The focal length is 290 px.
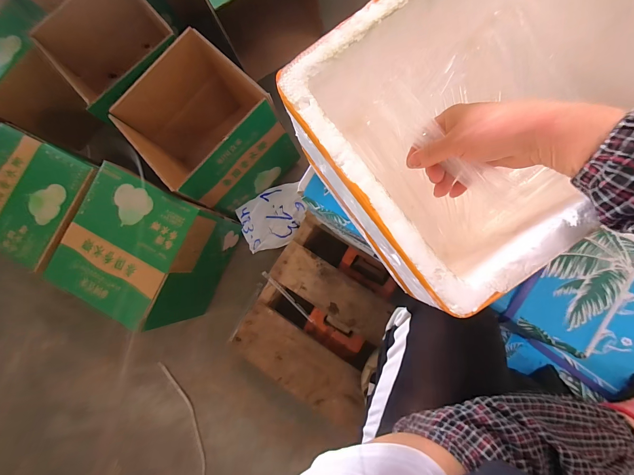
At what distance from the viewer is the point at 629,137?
7.04 inches

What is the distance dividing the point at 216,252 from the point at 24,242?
1.335ft

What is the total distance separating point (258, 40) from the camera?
0.962 m

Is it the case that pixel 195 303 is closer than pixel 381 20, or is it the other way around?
pixel 381 20

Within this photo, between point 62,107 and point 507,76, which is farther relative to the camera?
point 62,107

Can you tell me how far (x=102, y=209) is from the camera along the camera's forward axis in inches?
25.96

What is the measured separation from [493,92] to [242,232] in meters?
0.687

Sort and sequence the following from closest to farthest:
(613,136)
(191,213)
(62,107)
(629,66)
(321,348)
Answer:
(613,136) < (629,66) < (191,213) < (321,348) < (62,107)

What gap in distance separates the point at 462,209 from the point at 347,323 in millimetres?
452

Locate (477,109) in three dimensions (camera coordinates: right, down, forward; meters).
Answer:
(0.138, -0.111, 0.251)

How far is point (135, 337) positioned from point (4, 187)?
0.470 m

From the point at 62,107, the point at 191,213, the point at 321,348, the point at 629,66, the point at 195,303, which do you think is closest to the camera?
the point at 629,66

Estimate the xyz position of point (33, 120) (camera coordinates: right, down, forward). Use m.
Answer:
(-0.848, -0.351, 0.872)

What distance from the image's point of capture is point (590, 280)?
0.388 meters

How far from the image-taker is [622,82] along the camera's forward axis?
306 mm

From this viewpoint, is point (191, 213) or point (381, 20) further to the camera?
point (191, 213)

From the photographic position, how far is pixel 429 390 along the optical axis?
36.6 centimetres

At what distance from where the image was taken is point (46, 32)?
28.66 inches

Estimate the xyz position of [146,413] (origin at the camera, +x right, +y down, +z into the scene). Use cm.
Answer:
(-47.5, 48.9, 81.1)

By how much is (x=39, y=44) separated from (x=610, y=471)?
4.197ft

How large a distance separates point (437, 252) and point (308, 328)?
0.495 meters

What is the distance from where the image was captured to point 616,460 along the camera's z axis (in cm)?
31.8

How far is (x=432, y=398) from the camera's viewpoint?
1.192 ft
